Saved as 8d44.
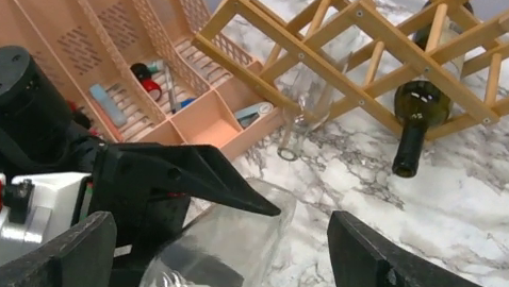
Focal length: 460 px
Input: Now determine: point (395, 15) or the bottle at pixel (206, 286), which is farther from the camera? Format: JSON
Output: {"estimate": "point (395, 15)"}
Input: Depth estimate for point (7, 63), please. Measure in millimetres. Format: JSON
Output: {"estimate_mm": 301}
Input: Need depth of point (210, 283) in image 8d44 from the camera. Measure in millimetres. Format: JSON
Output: {"estimate_mm": 242}
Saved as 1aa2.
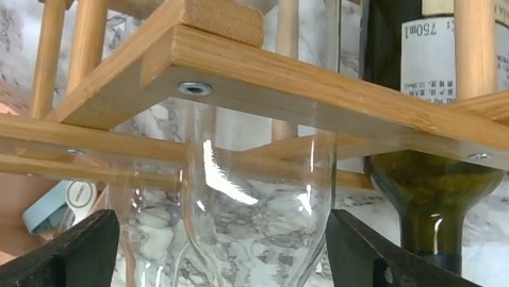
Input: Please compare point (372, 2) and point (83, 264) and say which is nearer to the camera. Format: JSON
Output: {"estimate": "point (83, 264)"}
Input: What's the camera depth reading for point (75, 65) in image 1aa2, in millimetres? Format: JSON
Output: {"estimate_mm": 184}
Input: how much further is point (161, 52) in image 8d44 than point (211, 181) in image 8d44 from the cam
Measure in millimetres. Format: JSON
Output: {"estimate_mm": 527}
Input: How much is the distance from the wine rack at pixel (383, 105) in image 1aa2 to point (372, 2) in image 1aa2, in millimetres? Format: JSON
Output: {"estimate_mm": 146}
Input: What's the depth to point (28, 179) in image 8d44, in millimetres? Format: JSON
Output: {"estimate_mm": 266}
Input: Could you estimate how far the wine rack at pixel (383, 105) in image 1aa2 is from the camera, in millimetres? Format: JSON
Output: {"estimate_mm": 115}
